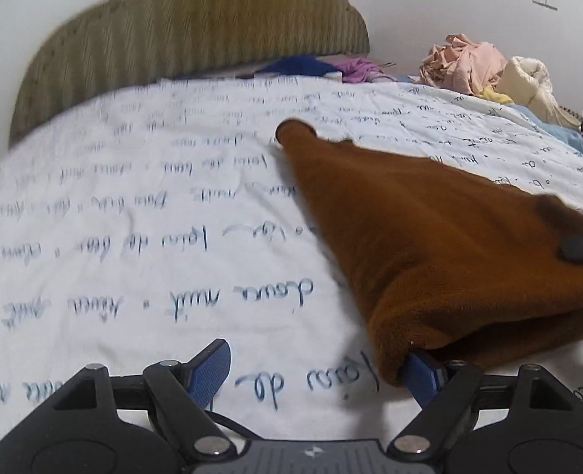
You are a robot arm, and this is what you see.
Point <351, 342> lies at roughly 17.9 centimetres from the camera.
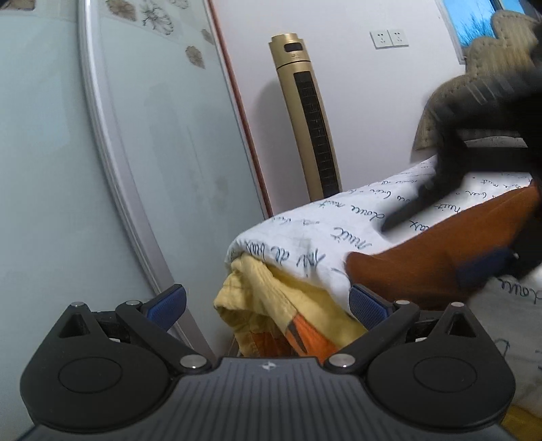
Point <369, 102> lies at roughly 95.0 centimetres from the camera.
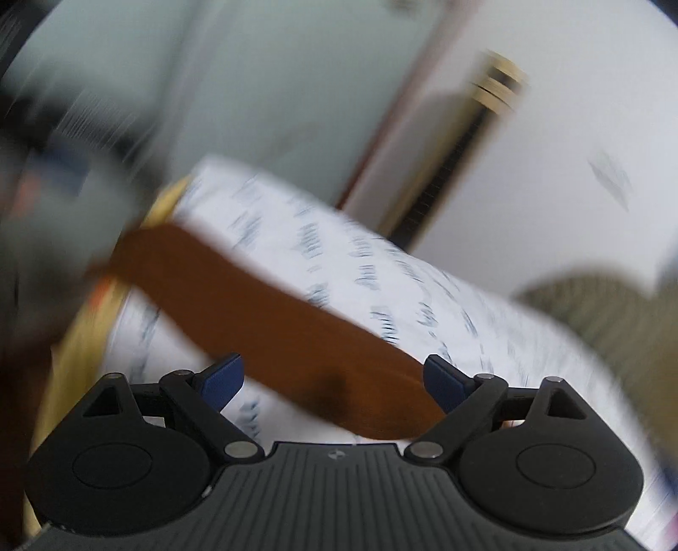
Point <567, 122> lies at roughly 72.8 centimetres from the camera.
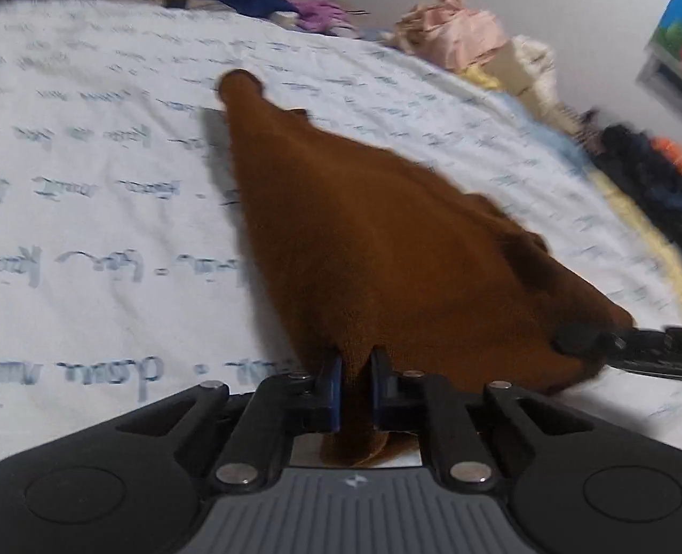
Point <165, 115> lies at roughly 29.7 centimetres from the camera.
